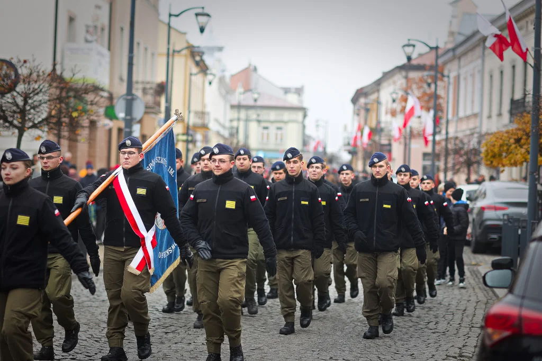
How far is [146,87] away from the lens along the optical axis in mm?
36469

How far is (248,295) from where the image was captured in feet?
34.5

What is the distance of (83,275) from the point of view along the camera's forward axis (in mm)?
5988

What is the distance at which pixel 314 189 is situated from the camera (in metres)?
9.45

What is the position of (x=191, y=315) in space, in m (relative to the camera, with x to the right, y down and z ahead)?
(-1.04, 1.77, 10.16)

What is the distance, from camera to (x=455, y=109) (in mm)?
47656

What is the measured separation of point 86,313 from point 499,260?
21.0ft

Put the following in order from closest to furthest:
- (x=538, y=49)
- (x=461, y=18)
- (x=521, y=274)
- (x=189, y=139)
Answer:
(x=521, y=274), (x=538, y=49), (x=189, y=139), (x=461, y=18)

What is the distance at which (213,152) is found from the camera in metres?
7.57

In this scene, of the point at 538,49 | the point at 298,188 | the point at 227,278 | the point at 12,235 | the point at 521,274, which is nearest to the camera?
the point at 521,274

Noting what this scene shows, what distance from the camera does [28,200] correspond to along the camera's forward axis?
5.84m

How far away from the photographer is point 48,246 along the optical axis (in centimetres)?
755

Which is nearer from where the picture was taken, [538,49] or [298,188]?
[298,188]

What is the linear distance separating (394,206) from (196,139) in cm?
4186

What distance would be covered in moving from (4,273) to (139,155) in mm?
2290

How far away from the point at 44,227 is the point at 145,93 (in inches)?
1227

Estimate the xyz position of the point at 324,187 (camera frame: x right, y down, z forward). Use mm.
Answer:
(712, 96, 10328)

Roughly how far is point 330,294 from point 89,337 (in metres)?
4.92

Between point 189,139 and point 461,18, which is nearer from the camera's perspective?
point 189,139

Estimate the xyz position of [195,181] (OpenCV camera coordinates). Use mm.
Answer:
(-1004, 17, 10203)

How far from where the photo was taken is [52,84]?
15.7m

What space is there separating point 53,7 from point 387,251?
18168mm

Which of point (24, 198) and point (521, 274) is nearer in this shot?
point (521, 274)
